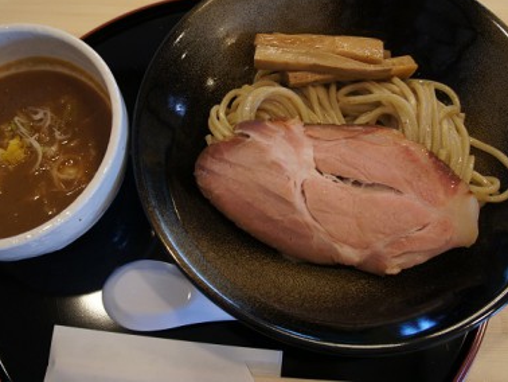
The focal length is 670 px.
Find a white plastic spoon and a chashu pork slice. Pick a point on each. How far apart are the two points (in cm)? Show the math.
White plastic spoon: pixel (156, 297), depth ≈ 39.7 cm
Chashu pork slice: pixel (337, 194), depth ≈ 40.1 cm
Difference across the image ≈ 12.5 cm
Depth difference = 40.1 - 39.7 = 0.4 cm
Distance = sqrt(difference across the image^2 + depth difference^2) = sqrt(12.5^2 + 0.4^2) = 12.5 cm
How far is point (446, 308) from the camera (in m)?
0.363
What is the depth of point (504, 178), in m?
0.413
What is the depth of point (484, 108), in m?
0.430
